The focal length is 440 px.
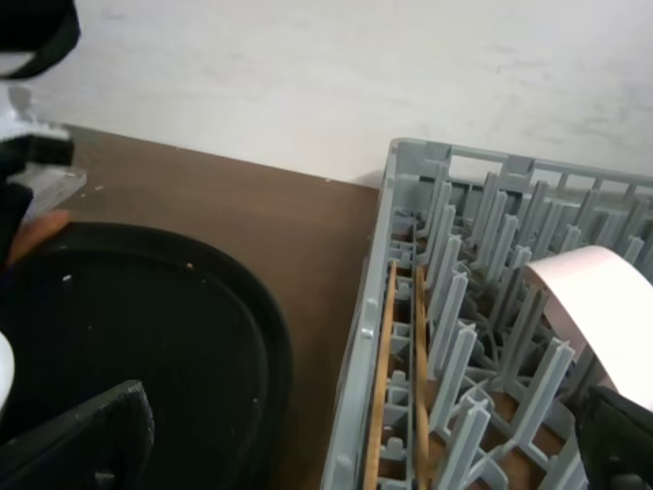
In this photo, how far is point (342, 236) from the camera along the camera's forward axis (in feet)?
1.680

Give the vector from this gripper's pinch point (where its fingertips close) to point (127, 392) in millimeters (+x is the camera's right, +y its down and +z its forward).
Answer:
(-46, -5, -5)

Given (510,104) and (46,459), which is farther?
(510,104)

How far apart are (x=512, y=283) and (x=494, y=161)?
0.224 metres

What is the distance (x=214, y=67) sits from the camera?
2.058 feet

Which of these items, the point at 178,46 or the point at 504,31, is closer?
the point at 504,31

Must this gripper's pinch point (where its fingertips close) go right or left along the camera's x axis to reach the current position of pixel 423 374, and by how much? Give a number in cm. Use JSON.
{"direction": "right", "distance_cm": 6.1}

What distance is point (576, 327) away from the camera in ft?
0.752

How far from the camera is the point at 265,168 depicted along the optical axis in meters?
0.667

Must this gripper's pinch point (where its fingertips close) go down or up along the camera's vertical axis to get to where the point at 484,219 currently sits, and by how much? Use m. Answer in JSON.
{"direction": "up", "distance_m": 0.064}

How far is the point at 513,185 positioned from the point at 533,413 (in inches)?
12.77

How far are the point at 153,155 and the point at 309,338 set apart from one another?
440 millimetres

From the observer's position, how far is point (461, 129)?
568mm

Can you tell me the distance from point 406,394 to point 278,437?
8.6cm

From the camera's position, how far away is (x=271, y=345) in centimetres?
33.4

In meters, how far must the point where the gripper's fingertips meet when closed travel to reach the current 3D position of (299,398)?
0.224

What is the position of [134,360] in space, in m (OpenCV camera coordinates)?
(-0.135, 0.081, 0.320)

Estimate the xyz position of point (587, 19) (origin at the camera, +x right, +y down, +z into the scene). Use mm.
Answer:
(292, -253, 470)

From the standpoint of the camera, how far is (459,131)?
0.570 m

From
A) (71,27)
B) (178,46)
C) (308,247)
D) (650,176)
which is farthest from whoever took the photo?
(178,46)

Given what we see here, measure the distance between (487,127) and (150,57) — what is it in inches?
19.04

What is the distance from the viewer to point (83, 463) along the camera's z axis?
0.077 metres

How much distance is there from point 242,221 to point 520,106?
368mm

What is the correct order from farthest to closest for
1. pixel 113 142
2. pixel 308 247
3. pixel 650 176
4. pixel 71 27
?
pixel 113 142 > pixel 650 176 > pixel 308 247 > pixel 71 27

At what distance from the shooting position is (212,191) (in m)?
0.580

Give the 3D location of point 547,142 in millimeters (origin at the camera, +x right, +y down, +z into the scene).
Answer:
(283, -131, 542)

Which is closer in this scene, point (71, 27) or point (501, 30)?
point (71, 27)
